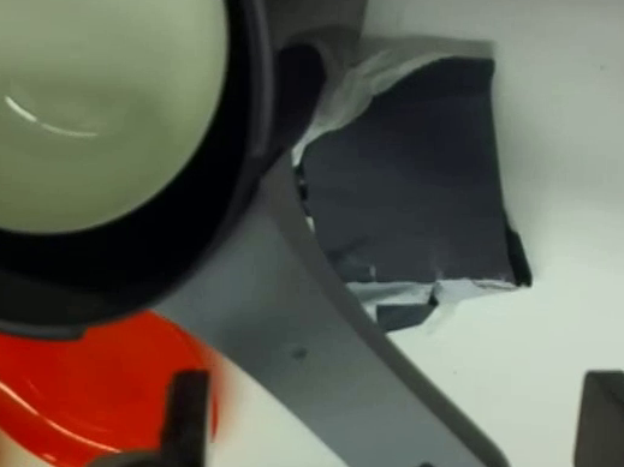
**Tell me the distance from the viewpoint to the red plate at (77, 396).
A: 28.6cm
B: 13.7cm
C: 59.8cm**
A: 28.6cm

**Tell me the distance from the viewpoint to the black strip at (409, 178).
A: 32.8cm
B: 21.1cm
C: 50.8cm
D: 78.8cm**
B: 21.1cm

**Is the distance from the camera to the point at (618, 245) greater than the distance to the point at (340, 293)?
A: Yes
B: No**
A: Yes

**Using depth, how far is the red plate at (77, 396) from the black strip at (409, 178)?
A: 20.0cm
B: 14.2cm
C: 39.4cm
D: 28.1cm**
B: 14.2cm

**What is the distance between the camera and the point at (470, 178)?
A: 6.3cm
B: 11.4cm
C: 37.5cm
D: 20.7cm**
D: 20.7cm

